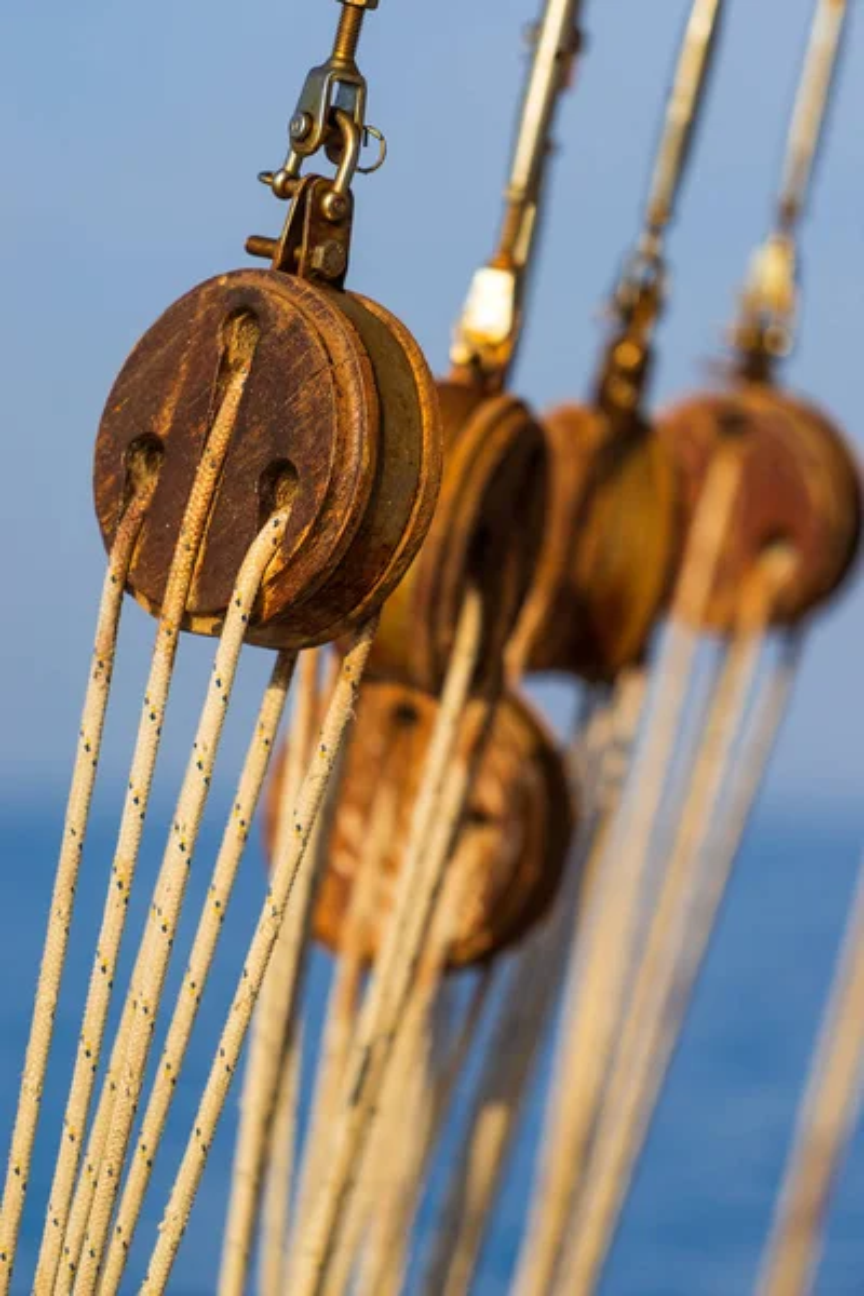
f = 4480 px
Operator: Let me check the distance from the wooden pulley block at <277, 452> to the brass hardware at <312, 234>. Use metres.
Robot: 0.10
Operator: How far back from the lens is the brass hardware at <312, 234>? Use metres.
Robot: 1.81
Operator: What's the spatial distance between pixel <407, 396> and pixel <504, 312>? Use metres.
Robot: 0.47
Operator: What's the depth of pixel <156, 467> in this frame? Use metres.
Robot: 1.83
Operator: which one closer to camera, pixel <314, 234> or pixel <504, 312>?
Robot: pixel <314, 234>
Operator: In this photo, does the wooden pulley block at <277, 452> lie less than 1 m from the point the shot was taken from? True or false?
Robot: False
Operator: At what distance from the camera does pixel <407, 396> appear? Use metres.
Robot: 1.80
